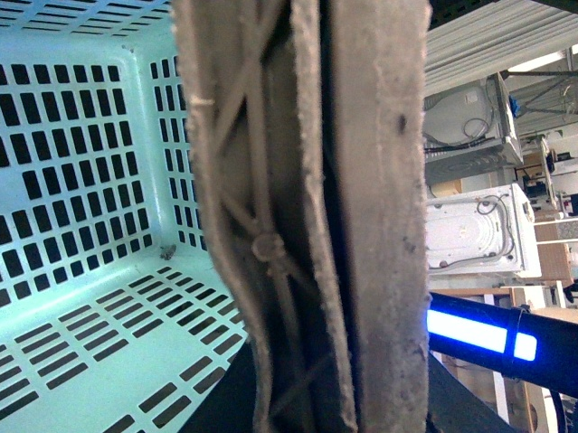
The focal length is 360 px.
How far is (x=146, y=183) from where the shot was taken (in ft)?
0.612

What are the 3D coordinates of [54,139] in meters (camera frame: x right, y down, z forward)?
(-0.099, -0.033, 0.152)

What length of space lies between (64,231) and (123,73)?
7.8 centimetres

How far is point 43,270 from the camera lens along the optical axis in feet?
0.522

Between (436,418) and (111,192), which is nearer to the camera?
(436,418)

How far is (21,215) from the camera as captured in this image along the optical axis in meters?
0.148

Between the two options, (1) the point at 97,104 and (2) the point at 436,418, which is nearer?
(2) the point at 436,418

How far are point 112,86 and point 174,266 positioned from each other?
3.66 inches

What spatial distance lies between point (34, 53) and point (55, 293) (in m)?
0.103

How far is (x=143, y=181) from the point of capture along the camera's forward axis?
0.607 feet

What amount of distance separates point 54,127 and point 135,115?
3.6 centimetres

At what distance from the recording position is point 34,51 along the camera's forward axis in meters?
0.143

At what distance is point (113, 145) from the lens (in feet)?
0.560

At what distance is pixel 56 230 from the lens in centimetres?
15.9

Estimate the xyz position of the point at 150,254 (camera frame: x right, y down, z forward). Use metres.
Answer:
(-0.076, 0.021, 0.196)

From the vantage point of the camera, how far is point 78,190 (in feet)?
0.532

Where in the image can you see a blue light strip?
(478, 332)
